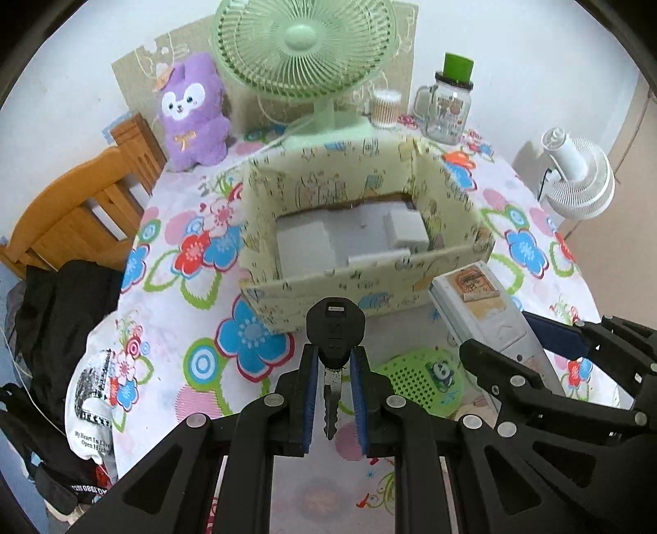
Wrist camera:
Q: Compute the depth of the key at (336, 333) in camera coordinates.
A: The camera is separated from the key at (336, 333) by 0.128 m.
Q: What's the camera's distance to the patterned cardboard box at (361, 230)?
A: Along the camera's viewing axis, the patterned cardboard box at (361, 230) is 0.290 m out.
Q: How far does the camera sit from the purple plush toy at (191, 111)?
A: The purple plush toy at (191, 111) sits 0.298 m from the camera.
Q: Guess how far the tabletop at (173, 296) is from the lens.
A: From the viewpoint of this photo, the tabletop at (173, 296) is 0.267 m away.
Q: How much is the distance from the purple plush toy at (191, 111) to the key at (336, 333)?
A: The purple plush toy at (191, 111) and the key at (336, 333) are 0.431 m apart.
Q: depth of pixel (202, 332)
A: The estimated depth of pixel (202, 332) from the camera is 0.246 m.
